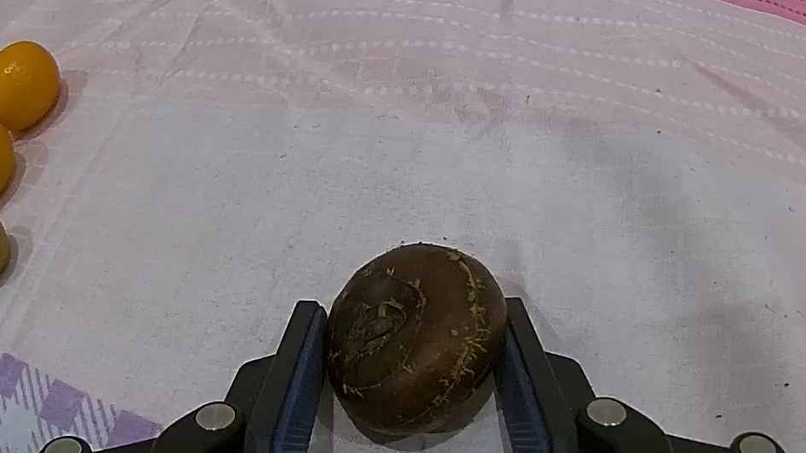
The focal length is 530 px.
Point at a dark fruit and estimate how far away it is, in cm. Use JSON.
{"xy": [416, 347], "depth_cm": 9.5}
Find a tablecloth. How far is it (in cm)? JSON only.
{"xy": [495, 133], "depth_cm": 16.8}
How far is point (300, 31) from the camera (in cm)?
21.0
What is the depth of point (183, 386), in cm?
11.8
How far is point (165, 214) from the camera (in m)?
0.15
